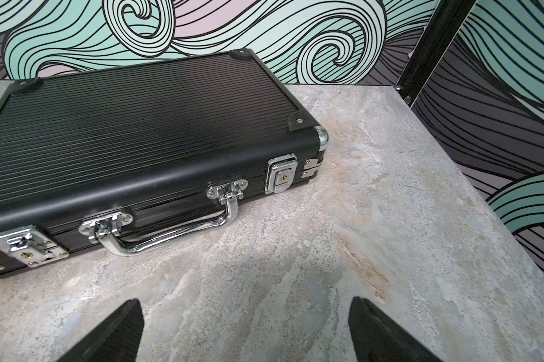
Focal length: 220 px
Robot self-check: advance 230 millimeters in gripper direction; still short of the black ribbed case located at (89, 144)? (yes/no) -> no
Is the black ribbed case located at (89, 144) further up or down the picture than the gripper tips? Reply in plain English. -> The black ribbed case located at (89, 144) is further up in the picture.
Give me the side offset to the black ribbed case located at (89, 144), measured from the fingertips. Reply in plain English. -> To line the gripper up with the black ribbed case located at (89, 144), it needs to move 123 millimeters left.
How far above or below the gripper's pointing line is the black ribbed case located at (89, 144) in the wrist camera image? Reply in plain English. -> Seen from the wrist camera, the black ribbed case located at (89, 144) sits off the gripper axis vertically, at 40 millimeters up.
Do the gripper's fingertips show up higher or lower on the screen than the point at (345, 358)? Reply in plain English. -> The gripper's fingertips are higher in the frame.
